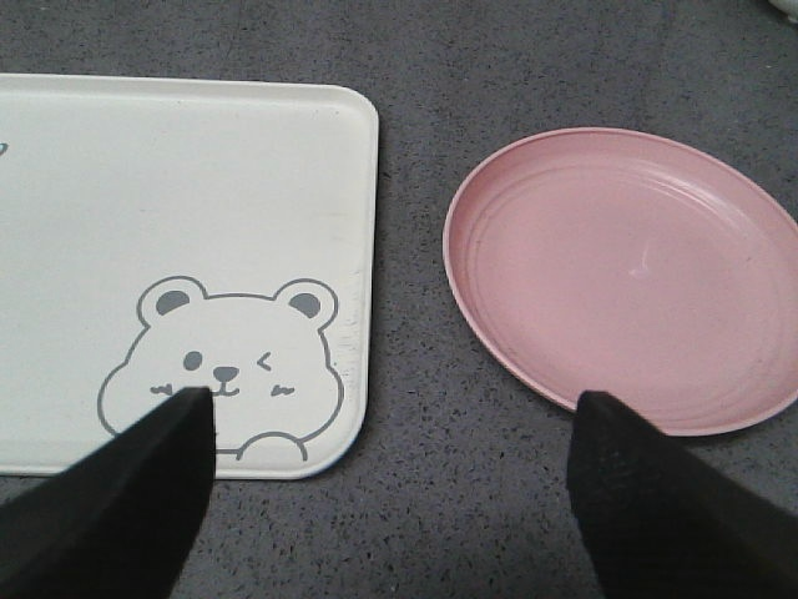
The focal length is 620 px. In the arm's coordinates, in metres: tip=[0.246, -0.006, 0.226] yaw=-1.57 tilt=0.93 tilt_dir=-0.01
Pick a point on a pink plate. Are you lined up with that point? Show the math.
Pink plate: at (619, 265)
Where the gripper would land if lowered straight down: (384, 563)
Gap right in the picture ≈ 0.130 m
Gap up in the picture ≈ 0.156 m
Picture right, in the arm's axes = (cos(yaw), sin(yaw)) = (cos(-1.57), sin(-1.57)) = (0.001, -1.000)
Picture up, in the arm's axes = (-sin(yaw), cos(yaw)) = (1.000, 0.001)
Move = gap right · picture right + gap up · picture up = 0.130 · (0.001, -1.000) + 0.156 · (1.000, 0.001) = (0.156, -0.130) m
Goal = tip + move = (0.246, -0.006) + (0.156, -0.130) = (0.402, -0.136) m
Length of the move = √(0.156² + (-0.130)²) = 0.203 m
Lined up (within 0.02 m)? 0.203 ≥ 0.02, so no
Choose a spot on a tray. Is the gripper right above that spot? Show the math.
Tray: at (187, 233)
Where the gripper would land if lowered straight down: (384, 563)
Gap right in the picture ≈ -0.116 m
Gap up in the picture ≈ 0.173 m
Picture right, in the arm's axes = (cos(yaw), sin(yaw)) = (cos(-1.57), sin(-1.57)) = (0.001, -1.000)
Picture up, in the arm's axes = (-sin(yaw), cos(yaw)) = (1.000, 0.001)
Move = gap right · picture right + gap up · picture up = -0.116 · (0.001, -1.000) + 0.173 · (1.000, 0.001) = (0.173, 0.116) m
Goal = tip + move = (0.246, -0.006) + (0.173, 0.116) = (0.419, 0.110) m
Length of the move = √(0.173² + 0.116²) = 0.208 m
Lined up (within 0.02 m)? 0.208 ≥ 0.02, so no
